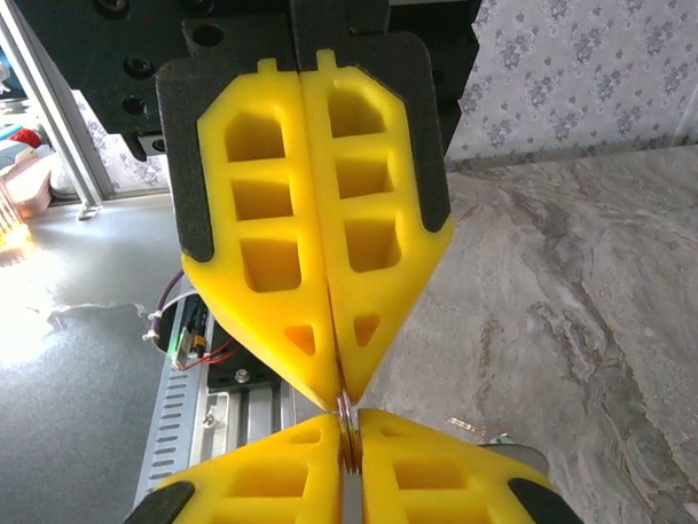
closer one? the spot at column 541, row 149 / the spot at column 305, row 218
spot at column 305, row 218
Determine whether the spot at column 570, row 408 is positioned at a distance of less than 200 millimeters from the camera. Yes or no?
no
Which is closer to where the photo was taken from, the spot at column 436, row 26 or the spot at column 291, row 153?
spot at column 291, row 153
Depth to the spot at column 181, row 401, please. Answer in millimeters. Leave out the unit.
422
